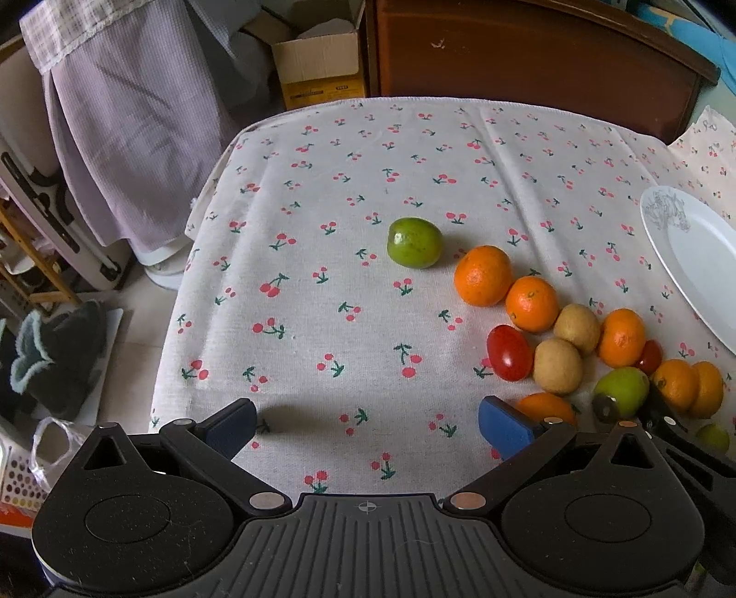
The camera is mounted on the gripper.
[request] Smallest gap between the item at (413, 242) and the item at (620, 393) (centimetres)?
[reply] 10.6
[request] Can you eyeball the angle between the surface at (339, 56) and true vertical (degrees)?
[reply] 7
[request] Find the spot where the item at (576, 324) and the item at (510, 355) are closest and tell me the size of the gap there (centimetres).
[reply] 1.8
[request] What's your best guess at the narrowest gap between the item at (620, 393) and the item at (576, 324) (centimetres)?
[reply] 1.5
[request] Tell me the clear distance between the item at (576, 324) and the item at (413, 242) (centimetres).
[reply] 7.1
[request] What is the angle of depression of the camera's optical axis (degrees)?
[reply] 55
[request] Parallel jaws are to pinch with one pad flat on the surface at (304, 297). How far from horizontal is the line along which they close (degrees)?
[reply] 90
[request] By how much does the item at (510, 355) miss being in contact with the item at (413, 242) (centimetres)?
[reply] 5.0
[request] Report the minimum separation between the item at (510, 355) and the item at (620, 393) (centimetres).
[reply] 3.5
